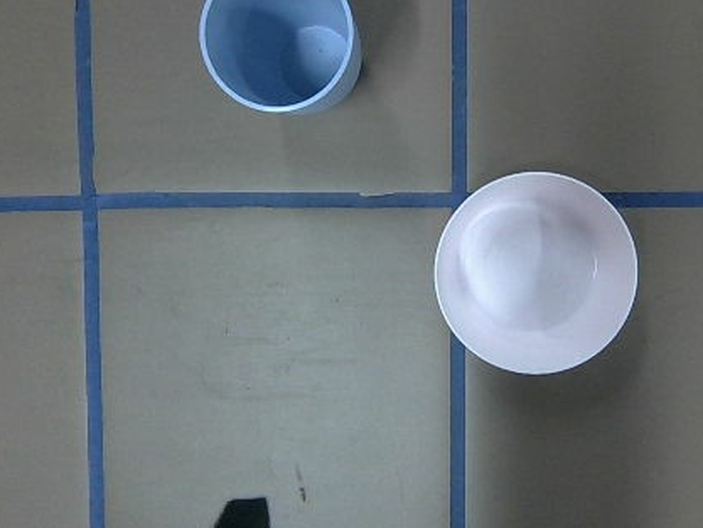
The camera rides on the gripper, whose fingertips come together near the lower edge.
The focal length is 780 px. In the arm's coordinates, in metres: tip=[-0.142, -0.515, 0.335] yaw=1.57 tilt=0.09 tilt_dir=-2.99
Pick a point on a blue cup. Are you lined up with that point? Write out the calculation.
Blue cup: pixel (279, 37)
Going straight down, the gripper lands at: (474, 306)
Offset right in the image ≈ -0.119 m
Offset up in the image ≈ 0.171 m
Image right, in the arm's axes = (cos(yaw), sin(yaw)) = (cos(1.57), sin(1.57)) = (0.001, 1.000)
Image up, in the arm's axes = (-sin(yaw), cos(yaw)) = (-1.000, 0.001)
Move = offset right * image right + offset up * image up = -0.119 * (0.001, 1.000) + 0.171 * (-1.000, 0.001) = (-0.171, -0.119) m
Goal = tip + move = (-0.142, -0.515) + (-0.171, -0.119) = (-0.313, -0.634) m
Distance to move = sqrt((-0.171)^2 + (-0.119)^2) = 0.208 m
Lined up (within 0.02 m)? 0.208 >= 0.02, so no
